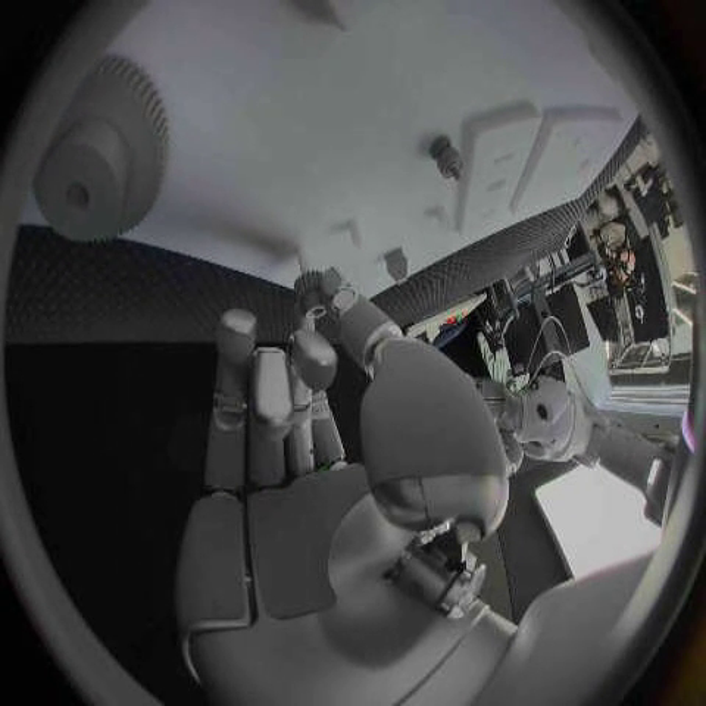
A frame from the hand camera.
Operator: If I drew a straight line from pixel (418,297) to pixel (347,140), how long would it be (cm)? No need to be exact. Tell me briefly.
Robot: Just about 33 centimetres.
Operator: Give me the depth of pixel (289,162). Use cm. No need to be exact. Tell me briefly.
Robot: 7 centimetres from the camera.
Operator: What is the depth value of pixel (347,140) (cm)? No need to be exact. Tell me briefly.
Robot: About 7 centimetres from the camera.
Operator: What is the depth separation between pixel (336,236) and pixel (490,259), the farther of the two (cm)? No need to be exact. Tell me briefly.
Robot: Around 16 centimetres, I think.
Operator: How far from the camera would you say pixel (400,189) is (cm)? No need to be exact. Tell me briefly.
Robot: It's 11 centimetres away.
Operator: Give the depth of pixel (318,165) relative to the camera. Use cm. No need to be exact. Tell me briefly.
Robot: It's roughly 8 centimetres from the lens.
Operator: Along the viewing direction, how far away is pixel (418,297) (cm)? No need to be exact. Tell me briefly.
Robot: Looks like 37 centimetres.
